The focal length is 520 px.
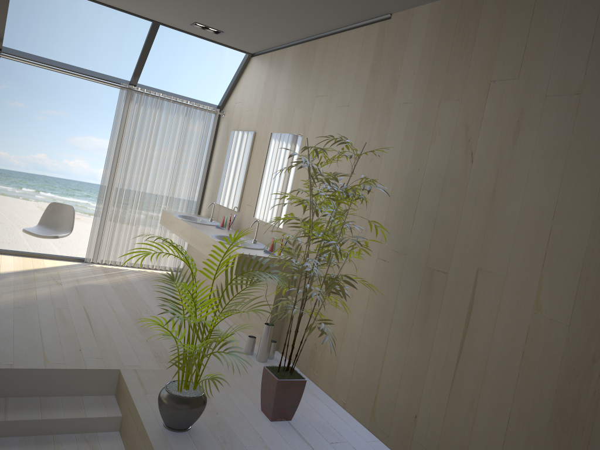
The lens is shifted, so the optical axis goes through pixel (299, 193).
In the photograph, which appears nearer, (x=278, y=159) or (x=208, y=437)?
(x=208, y=437)

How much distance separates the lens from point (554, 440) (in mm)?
2220

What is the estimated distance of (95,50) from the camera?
15.1 m

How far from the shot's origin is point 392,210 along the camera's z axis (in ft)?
11.1

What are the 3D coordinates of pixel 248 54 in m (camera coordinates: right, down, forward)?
(-0.60, -1.60, 5.98)

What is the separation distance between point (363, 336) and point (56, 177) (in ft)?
45.6

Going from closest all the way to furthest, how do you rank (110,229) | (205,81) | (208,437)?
(208,437), (110,229), (205,81)

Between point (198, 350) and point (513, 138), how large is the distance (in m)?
1.92

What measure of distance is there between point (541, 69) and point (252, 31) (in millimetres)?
3094

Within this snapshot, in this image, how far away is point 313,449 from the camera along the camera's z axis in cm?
284

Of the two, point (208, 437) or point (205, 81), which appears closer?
point (208, 437)

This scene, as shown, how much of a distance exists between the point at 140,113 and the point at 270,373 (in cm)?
387

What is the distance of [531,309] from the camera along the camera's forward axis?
7.93 feet

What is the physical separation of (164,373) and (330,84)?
2571 millimetres

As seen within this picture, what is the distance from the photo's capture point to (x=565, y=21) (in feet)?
8.30

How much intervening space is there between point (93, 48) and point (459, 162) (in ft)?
47.7

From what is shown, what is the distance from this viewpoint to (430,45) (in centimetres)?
335

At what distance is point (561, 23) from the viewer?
2.55 meters

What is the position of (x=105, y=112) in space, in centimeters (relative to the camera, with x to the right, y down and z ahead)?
(-576, -240, 1538)

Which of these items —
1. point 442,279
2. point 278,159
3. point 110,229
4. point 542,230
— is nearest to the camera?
point 542,230

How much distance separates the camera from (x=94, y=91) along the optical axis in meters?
15.2

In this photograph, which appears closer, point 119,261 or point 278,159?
point 278,159

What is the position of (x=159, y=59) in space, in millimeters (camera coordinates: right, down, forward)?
(-4256, -4076, 15729)
